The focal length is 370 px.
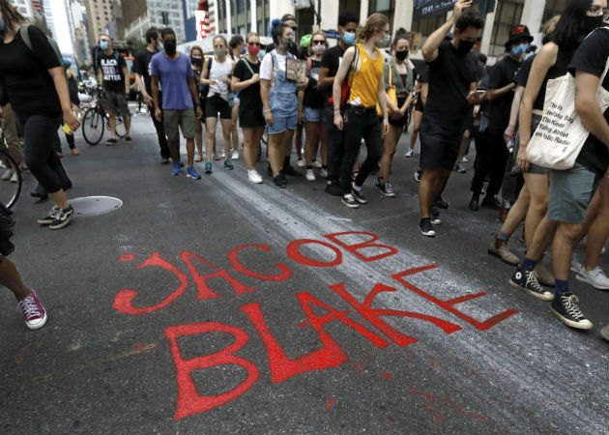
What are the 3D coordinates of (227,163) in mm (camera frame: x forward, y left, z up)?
(6438, 1335, 932)

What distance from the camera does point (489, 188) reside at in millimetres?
4773

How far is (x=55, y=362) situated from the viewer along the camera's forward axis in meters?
2.02

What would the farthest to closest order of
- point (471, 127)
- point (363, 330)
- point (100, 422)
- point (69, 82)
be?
point (69, 82)
point (471, 127)
point (363, 330)
point (100, 422)

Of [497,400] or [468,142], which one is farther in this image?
[468,142]

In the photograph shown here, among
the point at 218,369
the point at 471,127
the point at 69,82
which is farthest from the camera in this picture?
the point at 69,82

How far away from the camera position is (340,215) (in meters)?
4.38

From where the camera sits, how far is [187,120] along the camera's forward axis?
5531 mm

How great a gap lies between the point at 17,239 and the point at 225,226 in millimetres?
1974

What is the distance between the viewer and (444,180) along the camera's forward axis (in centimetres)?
391

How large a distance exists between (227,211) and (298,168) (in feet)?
8.25

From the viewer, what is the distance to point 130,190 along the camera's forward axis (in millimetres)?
5133

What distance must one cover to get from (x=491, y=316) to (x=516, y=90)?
2.26 m

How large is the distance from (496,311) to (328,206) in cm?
247

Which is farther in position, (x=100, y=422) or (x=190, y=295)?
(x=190, y=295)

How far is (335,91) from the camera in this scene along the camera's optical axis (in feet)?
14.2

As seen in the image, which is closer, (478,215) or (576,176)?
(576,176)

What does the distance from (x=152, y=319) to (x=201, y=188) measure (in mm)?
3102

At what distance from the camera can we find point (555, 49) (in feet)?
8.26

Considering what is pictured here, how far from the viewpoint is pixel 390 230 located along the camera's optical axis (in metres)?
3.96

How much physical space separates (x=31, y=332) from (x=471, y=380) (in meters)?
2.58

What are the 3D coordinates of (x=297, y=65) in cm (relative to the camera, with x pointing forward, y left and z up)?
(509, 10, 209)

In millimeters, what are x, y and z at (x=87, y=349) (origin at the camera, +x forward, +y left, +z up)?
(2119, 1241, -755)
